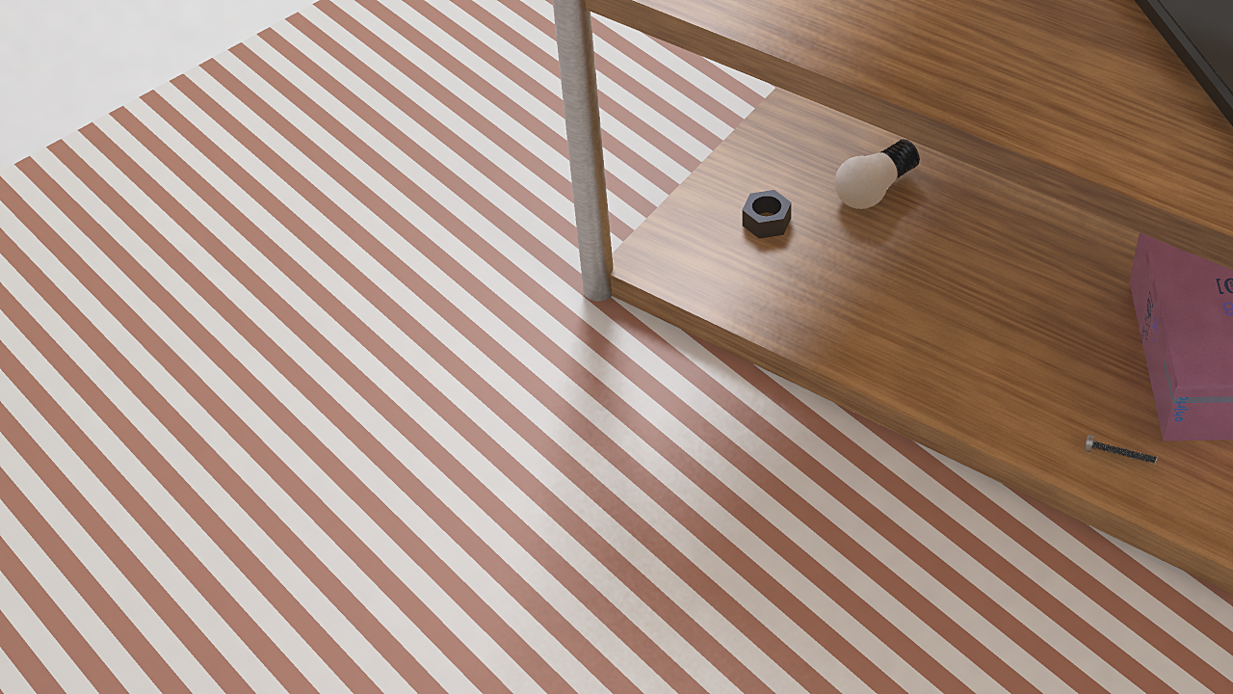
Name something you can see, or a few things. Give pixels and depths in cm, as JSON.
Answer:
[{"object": "nut", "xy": [766, 205], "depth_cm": 70.9}, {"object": "bulb", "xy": [874, 173], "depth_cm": 69.6}]

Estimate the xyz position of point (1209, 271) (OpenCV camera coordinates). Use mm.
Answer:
(199, -25, 639)

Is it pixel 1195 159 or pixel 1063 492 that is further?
pixel 1063 492

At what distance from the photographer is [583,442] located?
0.658 m

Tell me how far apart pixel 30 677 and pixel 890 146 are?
0.367m

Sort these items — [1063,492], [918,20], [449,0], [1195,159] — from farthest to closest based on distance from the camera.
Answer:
1. [449,0]
2. [1063,492]
3. [918,20]
4. [1195,159]

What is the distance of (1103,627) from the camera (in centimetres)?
59.4

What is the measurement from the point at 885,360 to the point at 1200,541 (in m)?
0.122

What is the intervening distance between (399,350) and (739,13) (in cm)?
19.1

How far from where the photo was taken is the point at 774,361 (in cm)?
66.7

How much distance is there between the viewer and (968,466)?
63.8 centimetres

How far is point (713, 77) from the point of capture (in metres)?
0.786

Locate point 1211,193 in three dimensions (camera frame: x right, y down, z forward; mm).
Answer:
(162, -42, 516)

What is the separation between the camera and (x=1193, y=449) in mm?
623

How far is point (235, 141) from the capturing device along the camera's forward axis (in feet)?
2.551

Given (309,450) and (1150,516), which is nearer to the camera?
(1150,516)

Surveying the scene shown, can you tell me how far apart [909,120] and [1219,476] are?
167 millimetres

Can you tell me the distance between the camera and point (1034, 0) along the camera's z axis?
0.578m
